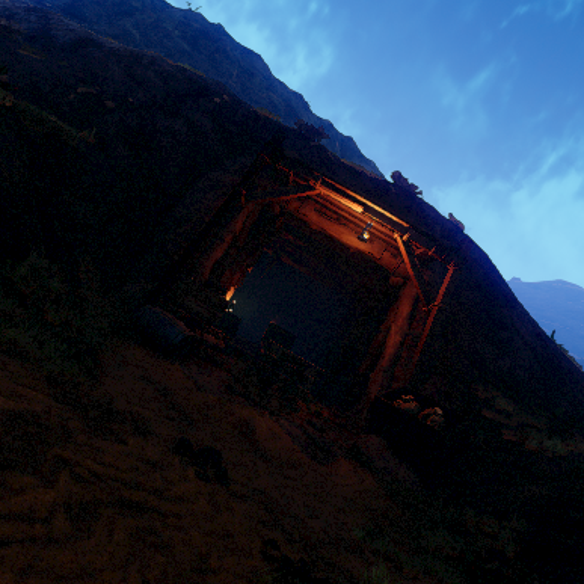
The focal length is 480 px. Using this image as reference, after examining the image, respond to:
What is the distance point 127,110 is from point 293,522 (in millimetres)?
11966

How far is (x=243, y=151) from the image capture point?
45.9 ft

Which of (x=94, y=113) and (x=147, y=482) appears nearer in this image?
(x=147, y=482)

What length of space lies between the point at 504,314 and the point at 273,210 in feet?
23.7

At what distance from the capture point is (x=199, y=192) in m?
12.0

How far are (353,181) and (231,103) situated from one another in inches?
209

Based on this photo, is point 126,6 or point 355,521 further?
point 126,6

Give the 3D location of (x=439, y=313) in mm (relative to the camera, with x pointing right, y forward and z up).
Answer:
(3125, 10136, -421)

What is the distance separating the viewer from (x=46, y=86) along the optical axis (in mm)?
11800

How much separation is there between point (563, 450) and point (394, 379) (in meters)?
3.59

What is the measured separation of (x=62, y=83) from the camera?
12.5m

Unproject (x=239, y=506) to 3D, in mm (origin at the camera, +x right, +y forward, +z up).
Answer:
(-439, 4161, -1792)

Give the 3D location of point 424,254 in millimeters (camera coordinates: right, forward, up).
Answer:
(3135, 11266, 913)

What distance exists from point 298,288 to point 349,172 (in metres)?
9.86

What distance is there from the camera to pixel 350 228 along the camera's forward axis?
12.8 meters

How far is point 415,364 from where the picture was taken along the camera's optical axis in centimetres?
1003

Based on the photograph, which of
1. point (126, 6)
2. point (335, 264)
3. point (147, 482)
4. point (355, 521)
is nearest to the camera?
point (147, 482)

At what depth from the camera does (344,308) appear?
23.1 m

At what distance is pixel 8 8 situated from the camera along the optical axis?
57.0 ft

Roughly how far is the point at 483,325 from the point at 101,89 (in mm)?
12660

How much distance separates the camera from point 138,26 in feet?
117

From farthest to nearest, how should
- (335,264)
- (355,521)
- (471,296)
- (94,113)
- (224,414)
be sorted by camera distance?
1. (335,264)
2. (471,296)
3. (94,113)
4. (224,414)
5. (355,521)

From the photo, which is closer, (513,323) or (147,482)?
(147,482)
